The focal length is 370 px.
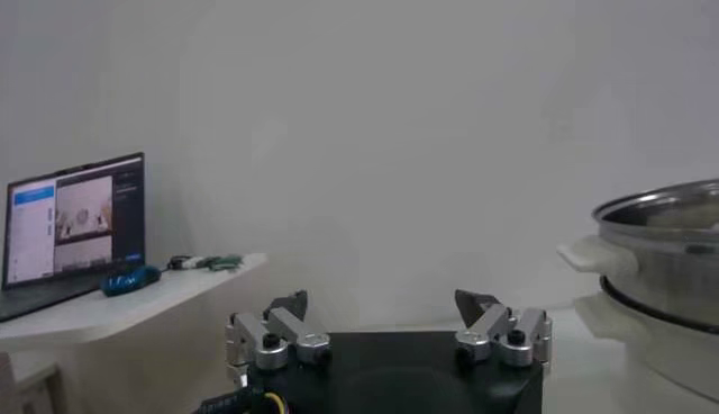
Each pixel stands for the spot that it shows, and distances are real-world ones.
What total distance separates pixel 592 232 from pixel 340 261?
18.36 inches

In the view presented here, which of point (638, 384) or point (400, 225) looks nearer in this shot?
point (638, 384)

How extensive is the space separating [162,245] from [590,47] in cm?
91.8

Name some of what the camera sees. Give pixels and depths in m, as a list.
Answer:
- laptop (73,230): 0.707 m

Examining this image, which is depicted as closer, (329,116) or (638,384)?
(638,384)

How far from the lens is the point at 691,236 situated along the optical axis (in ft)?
0.815

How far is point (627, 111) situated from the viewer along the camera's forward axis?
24.31 inches

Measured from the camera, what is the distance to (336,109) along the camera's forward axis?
2.335ft

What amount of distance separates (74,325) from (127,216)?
1.215 ft

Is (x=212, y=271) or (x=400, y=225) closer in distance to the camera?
(x=212, y=271)

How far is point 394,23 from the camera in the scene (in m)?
0.675

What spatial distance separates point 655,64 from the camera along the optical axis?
0.602 metres

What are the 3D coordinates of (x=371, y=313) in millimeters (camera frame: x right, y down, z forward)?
(17, 208, 749)

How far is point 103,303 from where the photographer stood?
452mm

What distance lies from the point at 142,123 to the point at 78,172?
15.7 centimetres

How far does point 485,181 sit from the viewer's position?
677mm

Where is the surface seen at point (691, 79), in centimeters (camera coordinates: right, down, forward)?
(53.1, -21.2, 59.1)

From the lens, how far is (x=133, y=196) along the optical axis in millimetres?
694
